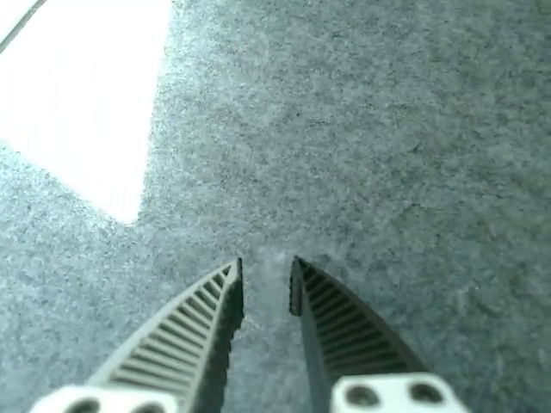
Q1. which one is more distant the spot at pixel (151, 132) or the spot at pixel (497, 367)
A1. spot at pixel (151, 132)

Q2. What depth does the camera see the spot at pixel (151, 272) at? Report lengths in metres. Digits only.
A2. 0.184

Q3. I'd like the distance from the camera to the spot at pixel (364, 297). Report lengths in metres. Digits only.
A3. 0.178

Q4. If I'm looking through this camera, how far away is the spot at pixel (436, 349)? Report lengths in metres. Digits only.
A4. 0.170

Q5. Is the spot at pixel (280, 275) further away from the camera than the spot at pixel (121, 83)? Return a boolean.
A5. False

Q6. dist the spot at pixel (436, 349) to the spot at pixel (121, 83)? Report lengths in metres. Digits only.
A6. 0.209

